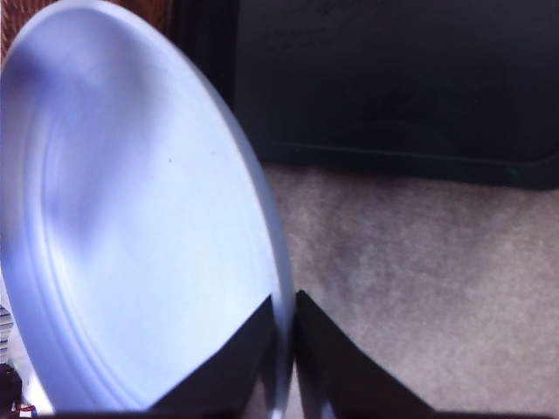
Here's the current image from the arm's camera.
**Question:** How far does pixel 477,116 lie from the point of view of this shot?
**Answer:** That's 17.1 cm.

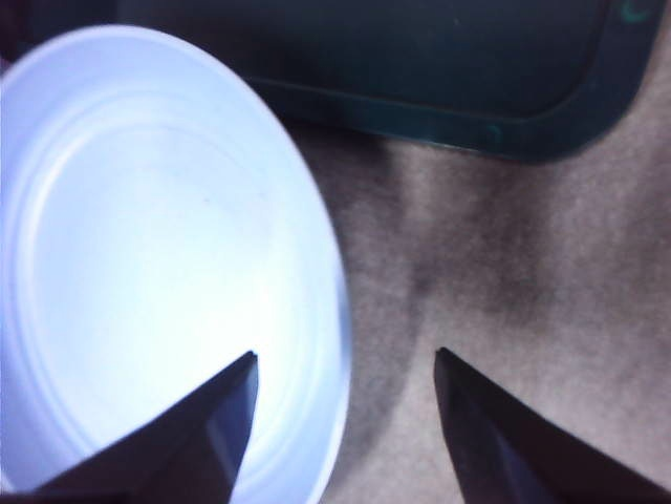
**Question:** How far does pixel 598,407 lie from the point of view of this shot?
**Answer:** That's 13.1 cm.

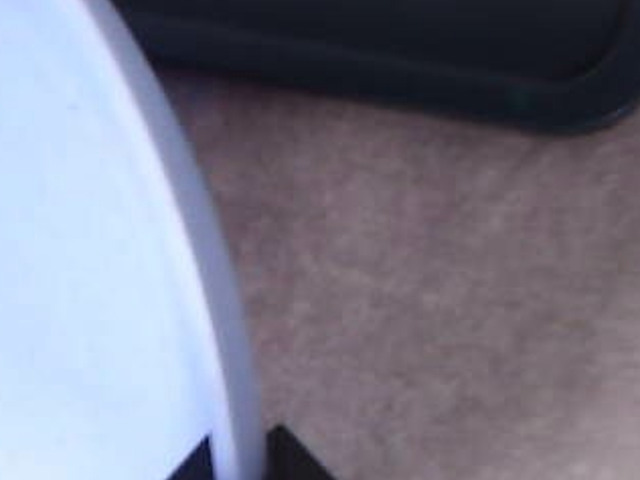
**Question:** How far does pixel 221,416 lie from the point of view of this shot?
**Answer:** That's 9.5 cm.

